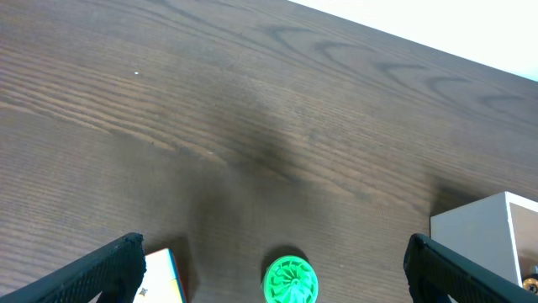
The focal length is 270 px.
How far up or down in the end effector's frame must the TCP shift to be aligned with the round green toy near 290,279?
down 14.6 centimeters
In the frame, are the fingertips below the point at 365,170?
yes
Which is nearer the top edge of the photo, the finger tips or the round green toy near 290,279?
the finger tips
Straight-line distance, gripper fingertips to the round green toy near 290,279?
around 18.1 centimeters
